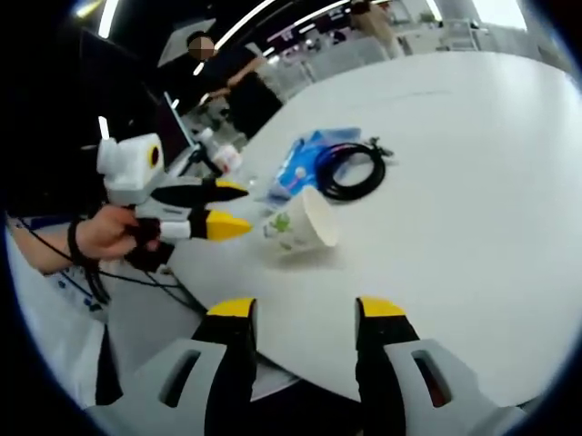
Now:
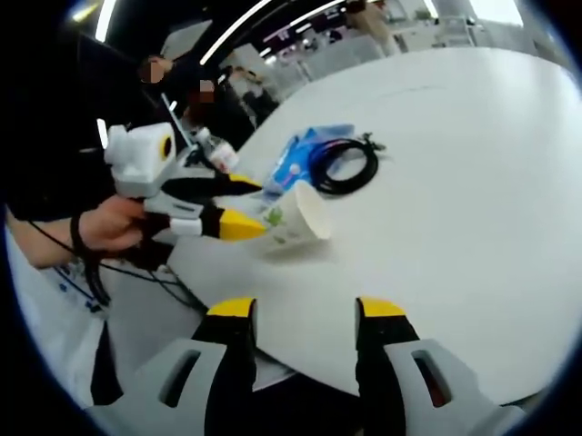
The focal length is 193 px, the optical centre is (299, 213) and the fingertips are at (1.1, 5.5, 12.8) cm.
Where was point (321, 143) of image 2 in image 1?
[328, 147]
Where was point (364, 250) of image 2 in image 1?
[371, 257]
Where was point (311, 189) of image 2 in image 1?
[318, 194]
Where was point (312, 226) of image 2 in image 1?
[319, 233]
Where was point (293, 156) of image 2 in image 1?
[298, 159]
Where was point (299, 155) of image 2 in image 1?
[305, 158]
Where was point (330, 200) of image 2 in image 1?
[337, 205]
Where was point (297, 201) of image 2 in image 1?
[305, 206]
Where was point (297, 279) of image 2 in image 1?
[301, 283]
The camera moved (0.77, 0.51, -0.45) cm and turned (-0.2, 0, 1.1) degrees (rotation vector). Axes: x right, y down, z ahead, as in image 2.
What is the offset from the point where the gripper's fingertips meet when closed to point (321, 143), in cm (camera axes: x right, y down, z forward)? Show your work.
Same point in image 1: (328, 147)
Lens distortion: small
Corrected for the turn = (328, 147) rotated by (0.2, 0, -1.1) degrees = (327, 146)
Shift in x = 327 - 321 = 6 px, too small to triangulate
Depth ~ 32.5 cm
Right of the camera ~ 3.9 cm
Down from the camera ~ -12.4 cm
From the fingertips = (right, down, depth) - fingertips = (3.9, -12.4, 32.5) - (1.1, 5.5, 12.8) = (2.8, -17.9, 19.7) cm
Between the fingers? no
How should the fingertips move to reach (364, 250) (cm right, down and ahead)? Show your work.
Same point in image 1: (371, 257)
Lens distortion: small
Corrected for the turn = (371, 257) rotated by (0.2, 0, -1.1) degrees = (372, 255)
Shift in x = 372 - 364 = 8 px, too small to triangulate
Depth ~ 19.2 cm
Right of the camera ~ 6.8 cm
Down from the camera ~ 3.8 cm
From the fingertips = (right, down, depth) - fingertips = (6.8, 3.8, 19.2) - (1.1, 5.5, 12.8) = (5.7, -1.7, 6.4) cm
Between the fingers? no
